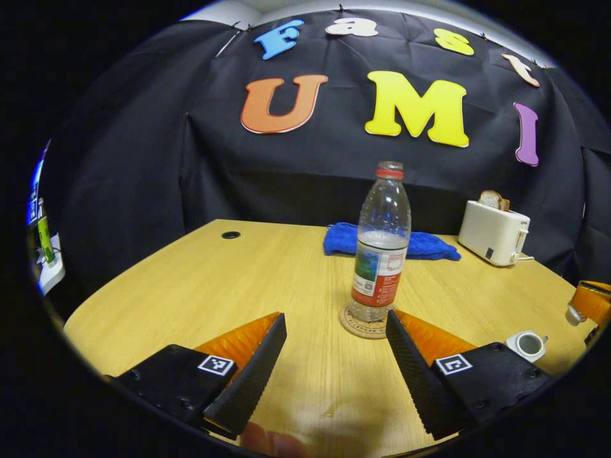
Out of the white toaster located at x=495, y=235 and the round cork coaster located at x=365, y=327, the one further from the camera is the white toaster.
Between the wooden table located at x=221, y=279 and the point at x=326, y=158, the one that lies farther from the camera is the point at x=326, y=158.
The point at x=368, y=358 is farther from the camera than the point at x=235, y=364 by 9.4 cm.
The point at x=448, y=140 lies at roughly 45.0 cm from the camera.
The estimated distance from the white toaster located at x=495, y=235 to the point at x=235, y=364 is 55.9 cm.
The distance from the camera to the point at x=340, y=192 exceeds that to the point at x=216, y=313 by 34.0 cm.
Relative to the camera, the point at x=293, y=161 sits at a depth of 58.1 cm.
